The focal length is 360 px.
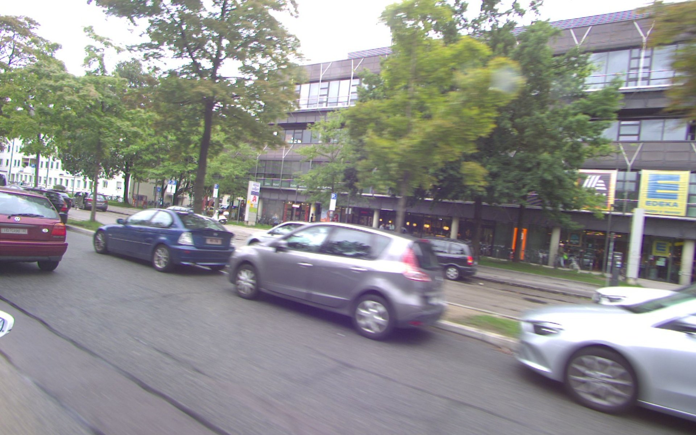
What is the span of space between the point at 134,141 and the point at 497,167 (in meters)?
16.8

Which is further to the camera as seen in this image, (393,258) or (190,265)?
(190,265)

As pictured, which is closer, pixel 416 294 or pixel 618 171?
pixel 416 294

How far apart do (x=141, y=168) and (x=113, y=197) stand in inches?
765

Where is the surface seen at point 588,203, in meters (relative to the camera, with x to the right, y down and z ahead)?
(11.57, -1.12, 17.31)

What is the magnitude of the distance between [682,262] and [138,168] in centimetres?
4860

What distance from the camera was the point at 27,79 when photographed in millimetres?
17579

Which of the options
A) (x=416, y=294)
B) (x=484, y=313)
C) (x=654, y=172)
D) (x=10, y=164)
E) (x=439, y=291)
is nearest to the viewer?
(x=416, y=294)

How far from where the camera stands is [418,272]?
526 centimetres

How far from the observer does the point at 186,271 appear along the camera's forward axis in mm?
8584

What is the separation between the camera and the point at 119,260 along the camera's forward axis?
886 cm

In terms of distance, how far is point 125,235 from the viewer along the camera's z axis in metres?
8.83

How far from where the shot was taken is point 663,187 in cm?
2404

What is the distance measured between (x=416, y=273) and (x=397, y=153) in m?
4.13

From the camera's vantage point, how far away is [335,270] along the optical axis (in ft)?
18.5

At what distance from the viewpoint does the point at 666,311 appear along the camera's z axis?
387cm

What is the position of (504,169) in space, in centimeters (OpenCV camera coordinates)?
(779, -281, 1796)

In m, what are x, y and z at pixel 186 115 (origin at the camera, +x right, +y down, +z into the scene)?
(-5.28, -3.49, 11.62)

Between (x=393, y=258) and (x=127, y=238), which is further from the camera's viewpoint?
(x=127, y=238)

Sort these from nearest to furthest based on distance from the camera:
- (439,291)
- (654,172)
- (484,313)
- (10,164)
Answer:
(439,291) → (484,313) → (654,172) → (10,164)

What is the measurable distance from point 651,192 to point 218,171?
32.9 metres

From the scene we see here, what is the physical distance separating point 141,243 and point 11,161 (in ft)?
323

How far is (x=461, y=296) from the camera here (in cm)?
1059
